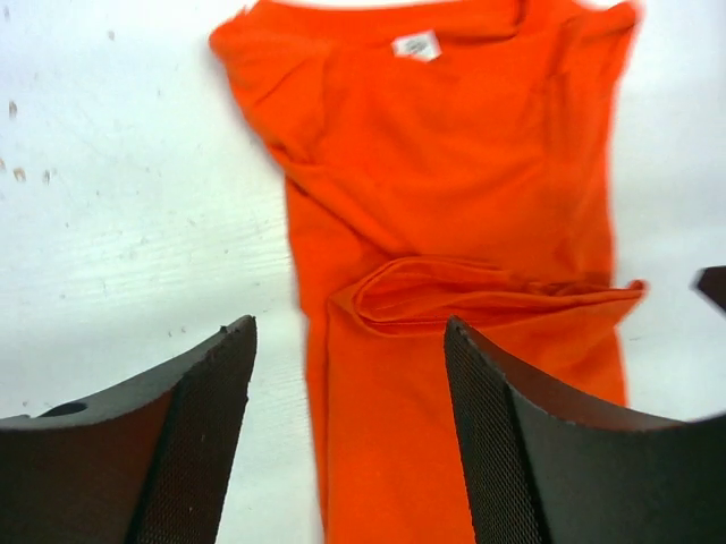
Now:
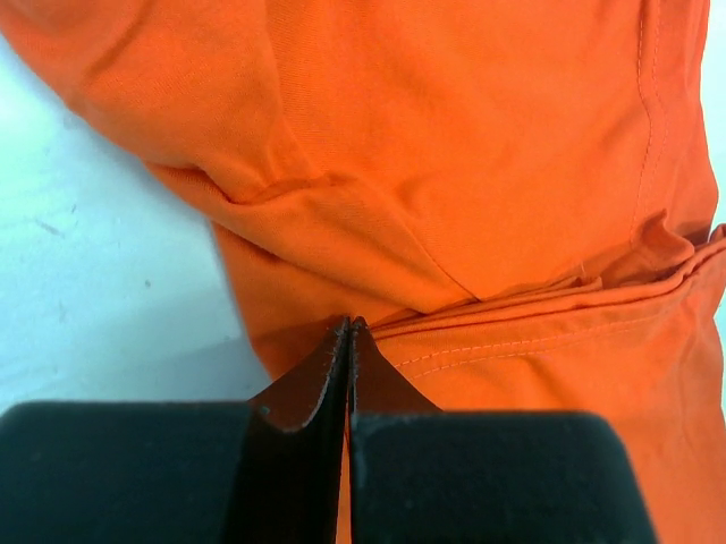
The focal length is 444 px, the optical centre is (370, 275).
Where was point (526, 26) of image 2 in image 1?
[444, 139]
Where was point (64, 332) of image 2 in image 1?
[189, 268]
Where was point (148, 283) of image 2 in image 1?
[226, 252]
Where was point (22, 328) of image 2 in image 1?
[174, 263]
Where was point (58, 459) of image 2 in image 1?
on the gripper
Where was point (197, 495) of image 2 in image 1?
on the gripper
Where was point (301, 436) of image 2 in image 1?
on the gripper
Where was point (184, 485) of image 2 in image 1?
on the gripper
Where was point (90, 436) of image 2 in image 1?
on the gripper
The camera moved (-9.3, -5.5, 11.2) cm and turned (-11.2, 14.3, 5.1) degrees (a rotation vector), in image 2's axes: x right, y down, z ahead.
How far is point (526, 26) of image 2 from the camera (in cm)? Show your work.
Same point in image 1: (444, 139)
Lens distortion: small
With the camera's turn undone = (444, 139) rotated by (11.2, -14.3, -5.1) degrees = (316, 36)
Disparity in x = 316 − 526 = -210 px
Pixels from centre = 316 − 370 = -54 px
Depth = (focal length × move right − pixels from centre × move ahead) / disparity = (444 × (-9.3) − (-54) × 11.2) / (-210) = (-4129.2 − (-604.8)) / (-210) = -3524.4 / (-210) = 16.8 cm
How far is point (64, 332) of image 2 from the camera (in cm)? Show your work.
Same point in image 1: (189, 268)
Lens distortion: small
With the camera's turn undone = (189, 268) rotated by (11.2, -14.3, -5.1) degrees = (32, 196)
Disparity in y = 196 − 332 = -136 px
Pixels from centre = 196 − 275 = -79 px
Depth = (focal length × move down − pixels from centre × move ahead) / disparity = (444 × (-5.5) − (-79) × 11.2) / (-136) = (-2442 − (-884.8)) / (-136) = -1557.2 / (-136) = 11.5 cm
